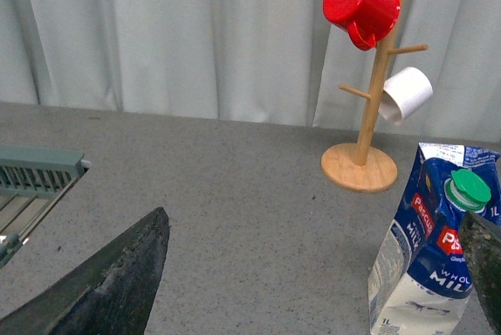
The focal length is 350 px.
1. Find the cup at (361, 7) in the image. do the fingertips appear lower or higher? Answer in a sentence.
The fingertips are lower in the image.
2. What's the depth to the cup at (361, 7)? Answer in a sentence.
The cup at (361, 7) is at a depth of 395 mm.
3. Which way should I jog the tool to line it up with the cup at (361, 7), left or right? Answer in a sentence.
The lateral correction needed for the cup at (361, 7) is to the right.
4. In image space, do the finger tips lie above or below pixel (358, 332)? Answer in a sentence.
In the camera image, the finger tips are above pixel (358, 332).
